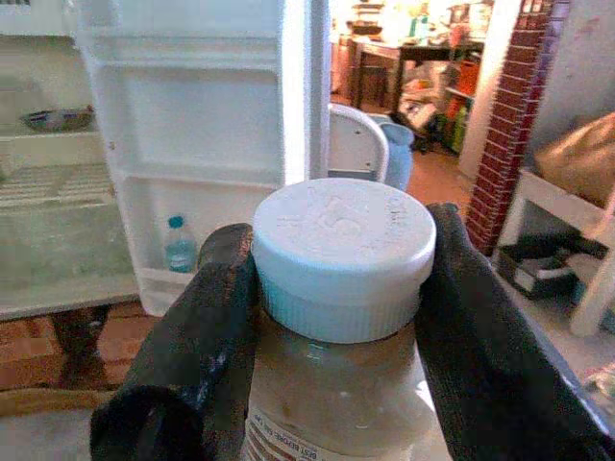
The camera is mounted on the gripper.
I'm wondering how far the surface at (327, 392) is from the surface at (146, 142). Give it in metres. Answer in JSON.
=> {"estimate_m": 0.757}
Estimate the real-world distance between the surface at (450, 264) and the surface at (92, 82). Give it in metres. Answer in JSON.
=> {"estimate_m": 0.737}
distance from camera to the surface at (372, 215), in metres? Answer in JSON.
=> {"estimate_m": 0.081}
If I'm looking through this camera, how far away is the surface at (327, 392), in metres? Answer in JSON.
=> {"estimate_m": 0.082}
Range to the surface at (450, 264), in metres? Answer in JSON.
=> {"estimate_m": 0.074}
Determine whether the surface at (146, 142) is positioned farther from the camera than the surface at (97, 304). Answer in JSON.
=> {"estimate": false}
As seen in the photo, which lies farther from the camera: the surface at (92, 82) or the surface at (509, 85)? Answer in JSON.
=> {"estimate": "surface at (509, 85)"}
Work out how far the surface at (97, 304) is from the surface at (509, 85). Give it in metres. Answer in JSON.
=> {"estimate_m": 1.503}
